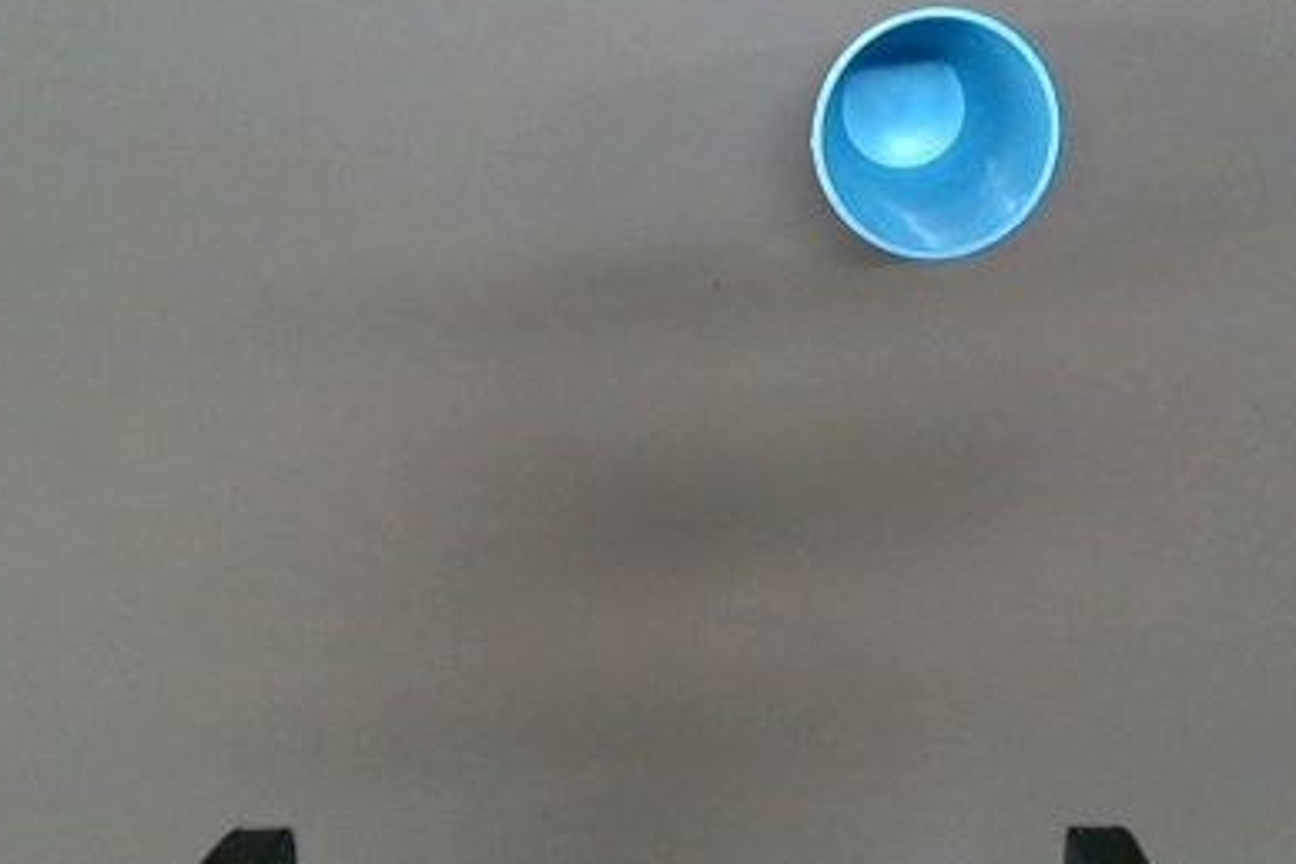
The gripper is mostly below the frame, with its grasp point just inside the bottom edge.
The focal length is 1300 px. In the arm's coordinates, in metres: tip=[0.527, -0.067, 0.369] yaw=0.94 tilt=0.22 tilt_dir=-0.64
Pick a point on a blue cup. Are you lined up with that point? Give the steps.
Blue cup: at (939, 118)
Going straight down, the gripper lands at: (741, 237)
Offset right in the picture ≈ 0.079 m
Offset up in the picture ≈ 0.045 m
Picture right, in the arm's axes = (cos(yaw), sin(yaw)) = (cos(0.94), sin(0.94)) = (0.590, 0.808)
Picture up, in the arm's axes = (-sin(yaw), cos(yaw)) = (-0.808, 0.590)
Move = offset right × picture right + offset up × picture up = 0.079 × (0.590, 0.808) + 0.045 × (-0.808, 0.590) = (0.010, 0.090) m
New position = tip + move = (0.527, -0.067) + (0.010, 0.090) = (0.537, 0.023) m
Length of the move = √(0.010² + 0.090²) = 0.091 m
Lined up (within 0.02 m)? 0.091 ≥ 0.02, so no
